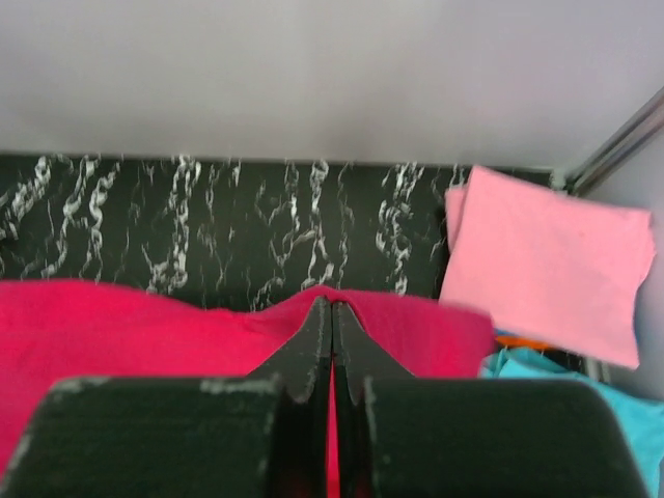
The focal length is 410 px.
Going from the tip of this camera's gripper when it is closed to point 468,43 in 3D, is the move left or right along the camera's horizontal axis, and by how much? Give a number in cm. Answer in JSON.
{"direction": "right", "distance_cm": 14.3}

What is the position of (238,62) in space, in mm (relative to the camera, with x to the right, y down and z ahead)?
(-114, -221, 469)

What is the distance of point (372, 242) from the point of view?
61.3 centimetres

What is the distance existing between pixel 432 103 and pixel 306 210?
0.238 m

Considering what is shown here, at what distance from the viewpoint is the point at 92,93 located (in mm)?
525

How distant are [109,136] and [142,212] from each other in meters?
0.124

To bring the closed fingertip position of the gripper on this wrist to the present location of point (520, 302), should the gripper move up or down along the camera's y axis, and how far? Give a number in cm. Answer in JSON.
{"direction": "down", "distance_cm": 4.4}

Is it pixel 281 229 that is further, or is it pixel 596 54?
pixel 281 229

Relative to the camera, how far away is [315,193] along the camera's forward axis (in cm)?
64.1

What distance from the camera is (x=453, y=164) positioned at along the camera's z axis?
65.8 cm

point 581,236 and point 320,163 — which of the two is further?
point 320,163

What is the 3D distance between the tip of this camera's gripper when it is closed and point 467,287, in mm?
426

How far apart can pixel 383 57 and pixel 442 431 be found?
0.486 m

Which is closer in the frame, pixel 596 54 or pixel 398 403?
pixel 398 403

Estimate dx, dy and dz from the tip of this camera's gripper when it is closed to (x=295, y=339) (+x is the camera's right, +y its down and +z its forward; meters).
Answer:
(-0.009, 0.003, -0.046)

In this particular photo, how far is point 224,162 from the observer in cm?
66.0

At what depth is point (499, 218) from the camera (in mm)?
548

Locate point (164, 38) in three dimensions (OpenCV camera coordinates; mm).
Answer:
(-188, -235, 440)

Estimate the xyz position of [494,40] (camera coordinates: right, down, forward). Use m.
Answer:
(0.168, -0.226, 0.428)

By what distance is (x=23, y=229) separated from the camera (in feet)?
2.033

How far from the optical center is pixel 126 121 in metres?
0.581

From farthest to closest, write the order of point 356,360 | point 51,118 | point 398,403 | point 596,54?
point 51,118
point 596,54
point 356,360
point 398,403

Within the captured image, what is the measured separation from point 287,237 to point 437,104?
0.280m

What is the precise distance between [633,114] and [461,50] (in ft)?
0.884

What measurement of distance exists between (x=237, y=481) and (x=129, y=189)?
704 mm

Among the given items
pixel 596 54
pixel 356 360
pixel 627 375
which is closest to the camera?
pixel 356 360

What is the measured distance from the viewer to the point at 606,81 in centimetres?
47.4
